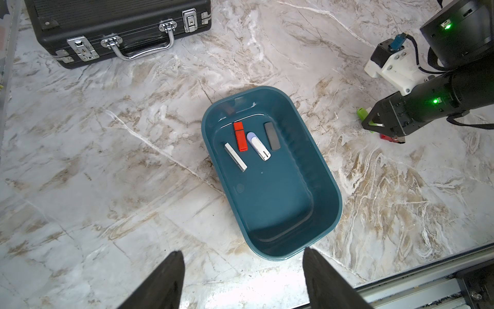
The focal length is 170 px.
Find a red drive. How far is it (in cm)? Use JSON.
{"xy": [237, 125], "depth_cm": 32.8}
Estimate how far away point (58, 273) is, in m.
0.246
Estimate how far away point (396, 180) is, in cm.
36.1
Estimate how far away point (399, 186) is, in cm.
35.9
